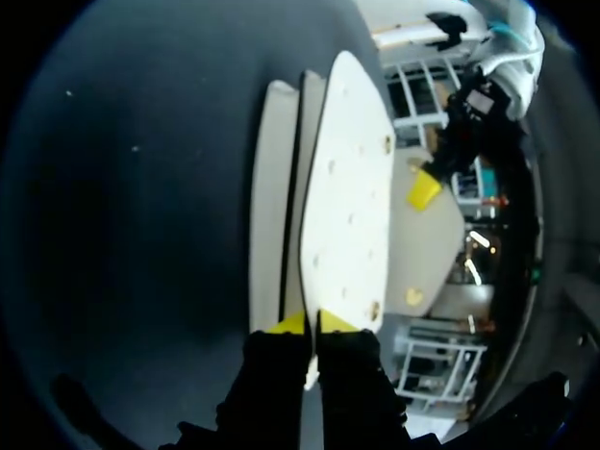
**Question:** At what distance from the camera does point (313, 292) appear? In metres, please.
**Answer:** approximately 0.099 m

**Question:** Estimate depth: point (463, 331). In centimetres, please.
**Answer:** approximately 198.3 cm

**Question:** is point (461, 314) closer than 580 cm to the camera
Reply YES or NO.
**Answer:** YES

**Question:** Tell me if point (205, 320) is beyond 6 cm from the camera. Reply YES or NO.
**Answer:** YES

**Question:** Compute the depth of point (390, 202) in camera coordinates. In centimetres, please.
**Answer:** approximately 20.8 cm

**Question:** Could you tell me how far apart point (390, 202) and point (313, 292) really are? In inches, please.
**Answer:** approximately 6.1 in

